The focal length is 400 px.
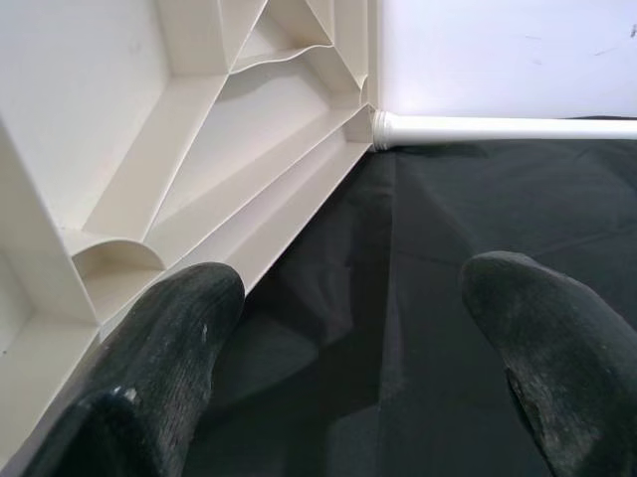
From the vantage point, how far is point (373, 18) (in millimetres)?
482

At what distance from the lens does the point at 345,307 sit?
27.1 centimetres

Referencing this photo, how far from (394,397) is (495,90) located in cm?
43.5

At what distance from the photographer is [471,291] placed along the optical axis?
0.317 feet

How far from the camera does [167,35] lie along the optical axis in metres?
0.19

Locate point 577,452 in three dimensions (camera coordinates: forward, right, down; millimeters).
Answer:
(63, 41, 35)

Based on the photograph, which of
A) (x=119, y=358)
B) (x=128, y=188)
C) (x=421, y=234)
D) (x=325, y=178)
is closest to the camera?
(x=119, y=358)

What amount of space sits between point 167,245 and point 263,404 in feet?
0.32

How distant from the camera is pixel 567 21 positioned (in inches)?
18.30

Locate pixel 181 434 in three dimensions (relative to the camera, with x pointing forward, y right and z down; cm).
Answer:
(6.9, -2.4, 3.5)

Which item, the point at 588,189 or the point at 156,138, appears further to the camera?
the point at 588,189

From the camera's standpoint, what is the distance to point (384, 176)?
1.544ft

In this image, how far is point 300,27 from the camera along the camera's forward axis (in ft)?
1.00

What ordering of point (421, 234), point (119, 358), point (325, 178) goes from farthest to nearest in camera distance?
point (325, 178), point (421, 234), point (119, 358)

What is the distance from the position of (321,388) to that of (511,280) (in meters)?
0.16

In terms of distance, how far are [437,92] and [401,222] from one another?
0.23 meters

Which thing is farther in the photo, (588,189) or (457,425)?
(588,189)

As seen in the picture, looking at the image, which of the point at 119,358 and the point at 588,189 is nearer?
the point at 119,358

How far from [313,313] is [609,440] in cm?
21.8

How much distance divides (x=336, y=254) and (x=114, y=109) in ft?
0.65

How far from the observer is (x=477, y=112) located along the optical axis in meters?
0.51

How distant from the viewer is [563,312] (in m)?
0.07

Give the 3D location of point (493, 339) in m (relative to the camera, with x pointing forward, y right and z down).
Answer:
(0.088, 0.039, 0.024)
